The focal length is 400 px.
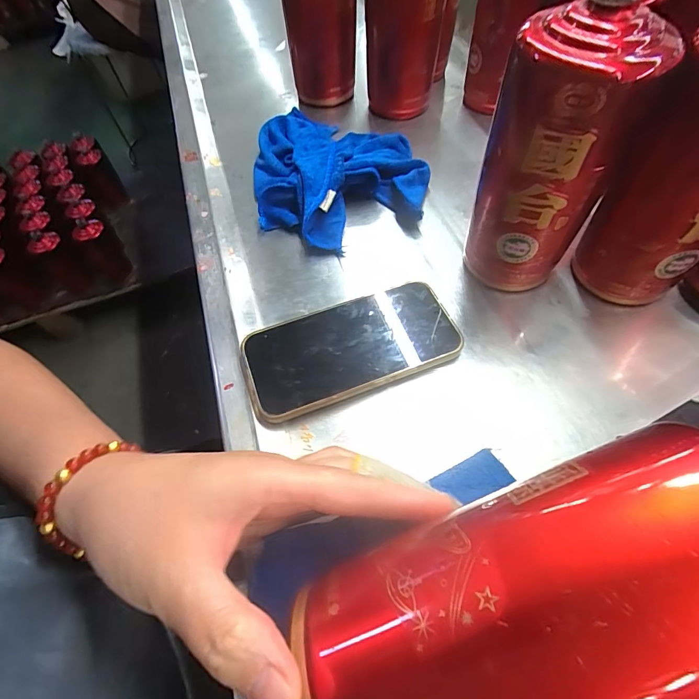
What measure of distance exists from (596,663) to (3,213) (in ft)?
4.712

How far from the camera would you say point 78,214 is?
1.063 meters

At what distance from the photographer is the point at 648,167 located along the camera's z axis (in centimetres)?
25.7

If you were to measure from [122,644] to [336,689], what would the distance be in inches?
4.30

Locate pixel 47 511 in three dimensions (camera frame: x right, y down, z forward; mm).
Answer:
(-129, 69, 171)

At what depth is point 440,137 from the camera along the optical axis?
45.7cm

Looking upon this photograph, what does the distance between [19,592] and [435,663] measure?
0.550 feet

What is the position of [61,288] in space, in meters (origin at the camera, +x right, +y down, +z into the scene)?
(-0.791, -0.168, 1.097)

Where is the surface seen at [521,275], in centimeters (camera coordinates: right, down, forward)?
(13.5, -5.8, 31.3)

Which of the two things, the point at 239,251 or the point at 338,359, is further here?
the point at 239,251

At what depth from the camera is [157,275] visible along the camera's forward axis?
46.11 inches

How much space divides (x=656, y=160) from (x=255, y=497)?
0.306 metres

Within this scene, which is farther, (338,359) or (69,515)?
(338,359)

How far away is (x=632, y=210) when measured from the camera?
0.899 feet

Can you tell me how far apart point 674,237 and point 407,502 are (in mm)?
242

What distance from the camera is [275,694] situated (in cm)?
12.1

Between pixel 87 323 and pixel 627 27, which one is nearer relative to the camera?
pixel 627 27

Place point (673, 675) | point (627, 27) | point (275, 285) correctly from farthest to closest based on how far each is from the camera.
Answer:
point (275, 285), point (627, 27), point (673, 675)

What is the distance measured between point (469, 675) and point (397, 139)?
0.432 m

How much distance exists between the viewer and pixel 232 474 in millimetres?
167

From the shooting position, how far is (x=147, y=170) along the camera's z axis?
1.505 meters

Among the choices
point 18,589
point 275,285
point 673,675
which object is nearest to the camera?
point 673,675

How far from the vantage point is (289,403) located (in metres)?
0.277
